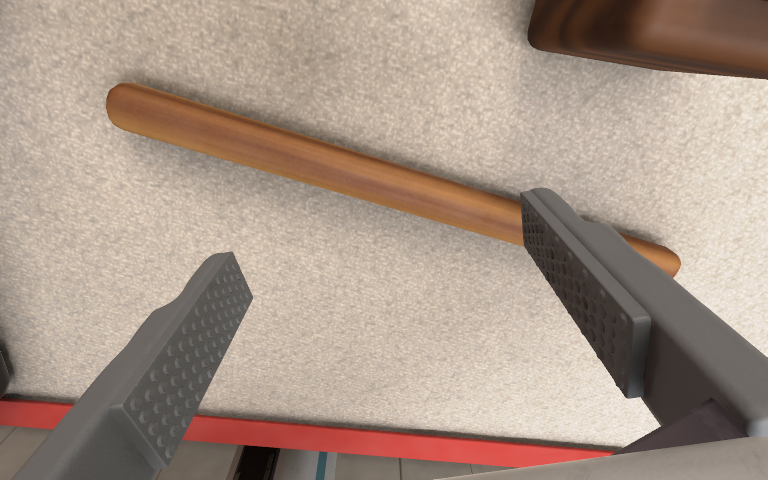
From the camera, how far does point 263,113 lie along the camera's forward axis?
272 mm

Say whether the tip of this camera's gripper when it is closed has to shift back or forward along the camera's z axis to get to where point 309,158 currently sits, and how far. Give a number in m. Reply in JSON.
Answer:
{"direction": "forward", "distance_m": 0.110}

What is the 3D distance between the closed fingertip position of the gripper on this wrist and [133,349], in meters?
0.08

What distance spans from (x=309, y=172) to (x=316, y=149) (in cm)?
1.6

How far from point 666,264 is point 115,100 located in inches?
15.41

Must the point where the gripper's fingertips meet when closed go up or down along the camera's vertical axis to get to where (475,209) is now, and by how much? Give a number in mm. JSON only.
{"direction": "up", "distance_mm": 24}

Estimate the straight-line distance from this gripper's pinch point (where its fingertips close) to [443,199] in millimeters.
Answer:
135

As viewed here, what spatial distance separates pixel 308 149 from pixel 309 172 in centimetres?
1.5

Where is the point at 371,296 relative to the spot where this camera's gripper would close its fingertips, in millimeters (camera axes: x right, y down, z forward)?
(-8, 45, 193)

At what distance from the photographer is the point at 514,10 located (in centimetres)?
24.7

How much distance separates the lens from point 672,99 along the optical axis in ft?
0.89

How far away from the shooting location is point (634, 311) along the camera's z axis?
0.249ft

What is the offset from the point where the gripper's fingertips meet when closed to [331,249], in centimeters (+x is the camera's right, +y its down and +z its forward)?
(-4.0, 0.4, 17.2)

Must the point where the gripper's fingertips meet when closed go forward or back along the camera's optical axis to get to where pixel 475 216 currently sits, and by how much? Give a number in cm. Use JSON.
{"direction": "forward", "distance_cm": 12.9}

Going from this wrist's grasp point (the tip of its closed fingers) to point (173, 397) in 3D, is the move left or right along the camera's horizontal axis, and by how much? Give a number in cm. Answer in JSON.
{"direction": "left", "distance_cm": 5.1}

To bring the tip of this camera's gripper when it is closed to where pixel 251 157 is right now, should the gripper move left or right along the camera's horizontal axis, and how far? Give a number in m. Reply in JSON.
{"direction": "left", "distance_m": 0.083}

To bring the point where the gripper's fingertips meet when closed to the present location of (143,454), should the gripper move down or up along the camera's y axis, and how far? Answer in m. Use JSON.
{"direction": "down", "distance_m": 0.047}

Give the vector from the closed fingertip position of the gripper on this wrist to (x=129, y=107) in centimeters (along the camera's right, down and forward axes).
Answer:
(-15.2, -8.4, 9.4)

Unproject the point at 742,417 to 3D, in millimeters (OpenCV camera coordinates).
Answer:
(50, 25, 55)

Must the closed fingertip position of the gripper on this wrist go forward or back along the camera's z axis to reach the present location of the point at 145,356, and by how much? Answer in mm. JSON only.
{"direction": "back", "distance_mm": 47}
